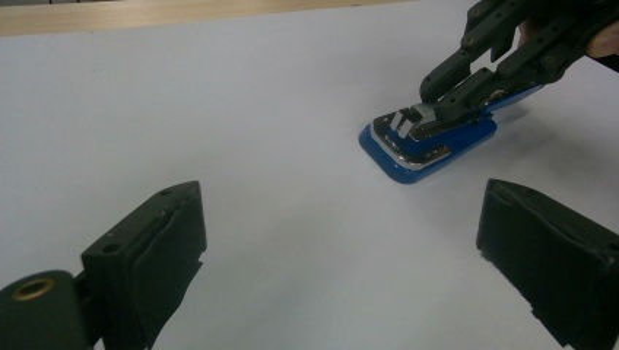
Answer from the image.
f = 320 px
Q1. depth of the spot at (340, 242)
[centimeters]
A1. Approx. 18.9 centimeters.

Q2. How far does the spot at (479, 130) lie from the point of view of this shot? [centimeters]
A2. Approx. 27.2 centimeters.

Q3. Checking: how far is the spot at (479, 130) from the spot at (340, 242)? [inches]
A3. Approx. 6.8 inches.

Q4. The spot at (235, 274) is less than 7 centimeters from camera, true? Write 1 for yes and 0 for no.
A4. 0

